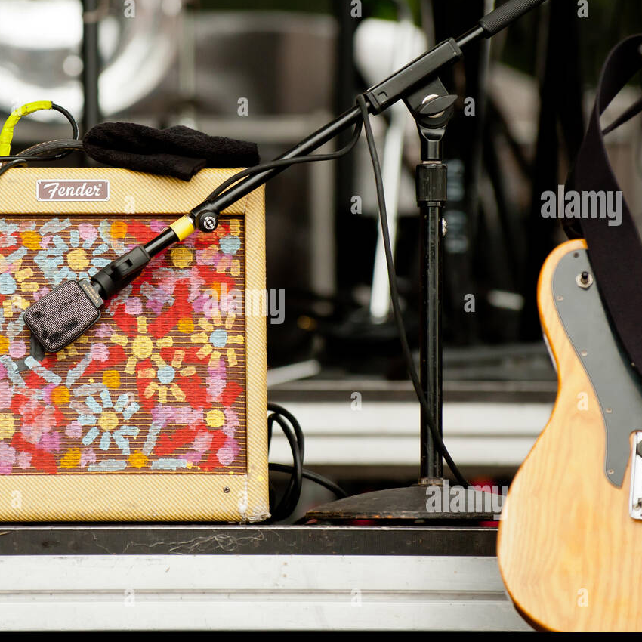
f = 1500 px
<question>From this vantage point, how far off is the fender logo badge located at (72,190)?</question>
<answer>5.1 ft.</answer>
